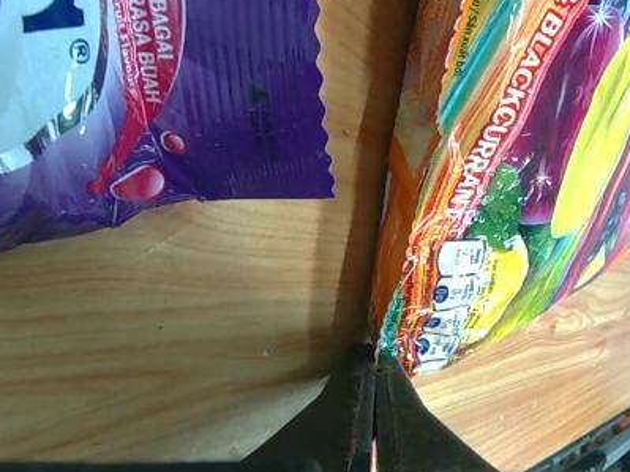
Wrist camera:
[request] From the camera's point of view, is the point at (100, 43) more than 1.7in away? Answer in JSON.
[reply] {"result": true}
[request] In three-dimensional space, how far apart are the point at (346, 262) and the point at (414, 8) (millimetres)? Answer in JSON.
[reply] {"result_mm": 54}
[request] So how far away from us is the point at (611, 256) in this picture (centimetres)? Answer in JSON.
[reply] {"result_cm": 18}
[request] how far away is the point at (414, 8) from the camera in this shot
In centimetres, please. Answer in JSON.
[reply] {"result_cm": 13}
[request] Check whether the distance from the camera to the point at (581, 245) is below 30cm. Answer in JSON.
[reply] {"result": true}
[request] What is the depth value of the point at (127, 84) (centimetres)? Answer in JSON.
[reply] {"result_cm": 8}
